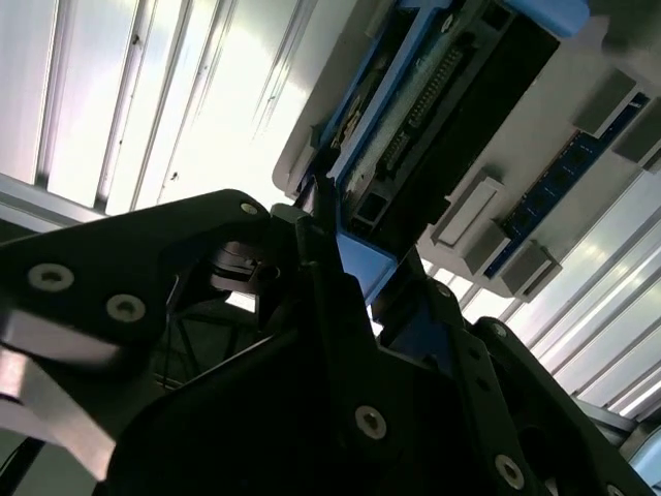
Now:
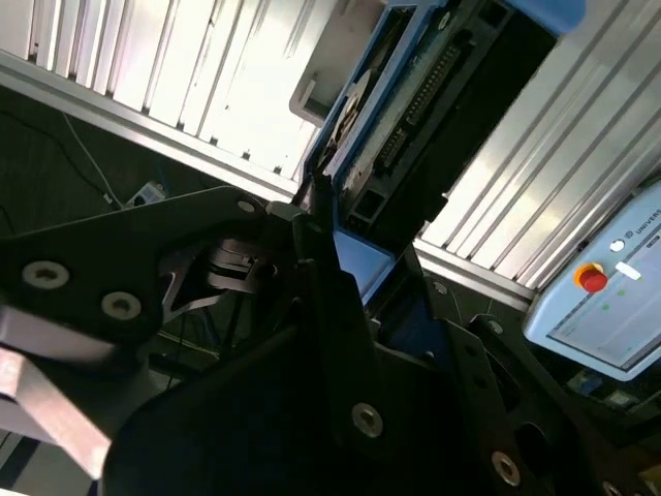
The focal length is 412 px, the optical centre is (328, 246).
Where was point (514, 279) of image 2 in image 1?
[604, 406]
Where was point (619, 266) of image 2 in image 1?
out of view
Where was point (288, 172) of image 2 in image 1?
hidden
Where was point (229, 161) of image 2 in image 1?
hidden
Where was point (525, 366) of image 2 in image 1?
on the gripper
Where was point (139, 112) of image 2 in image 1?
[32, 184]
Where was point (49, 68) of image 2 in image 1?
out of view
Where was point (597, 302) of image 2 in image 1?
out of view
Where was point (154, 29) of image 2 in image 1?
[38, 52]
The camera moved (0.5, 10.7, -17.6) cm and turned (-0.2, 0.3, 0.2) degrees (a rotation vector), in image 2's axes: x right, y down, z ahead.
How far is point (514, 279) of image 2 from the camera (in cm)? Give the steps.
In image 1: (604, 406)
Lens distortion: small
With the camera's turn undone = (604, 406) rotated by (0.2, -0.3, -0.2) degrees = (601, 403)
Parallax in y = 403 - 279 = 124 px
Pixels from centre = 403 - 246 = 157 px
Depth = (focal length * move down - pixels from centre * move ahead) / parallax = (412 * 10.7 - 157 * (-17.6)) / 124 = (4408.4 - (-2763.2)) / 124 = 7171.6 / 124 = 57.8 cm
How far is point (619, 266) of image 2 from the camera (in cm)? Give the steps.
In image 1: out of view, so can't triangulate
Depth by eye ~ 51.7 cm
